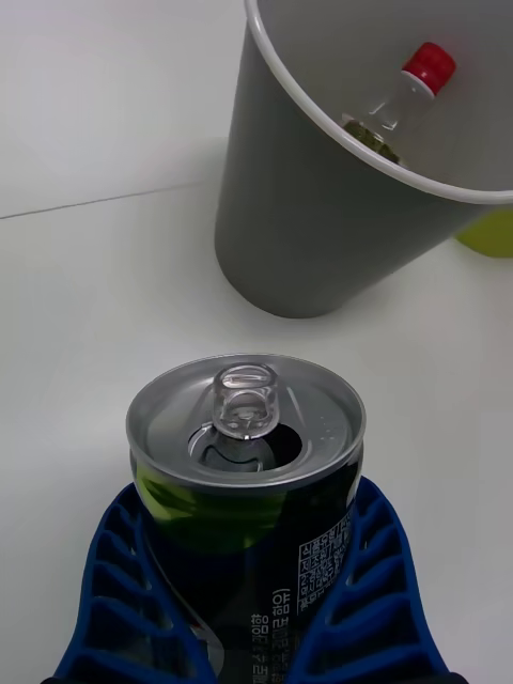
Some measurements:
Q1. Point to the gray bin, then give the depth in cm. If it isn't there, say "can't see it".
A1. (310, 235), 26.3 cm

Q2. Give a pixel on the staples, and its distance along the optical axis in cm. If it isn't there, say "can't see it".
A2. can't see it

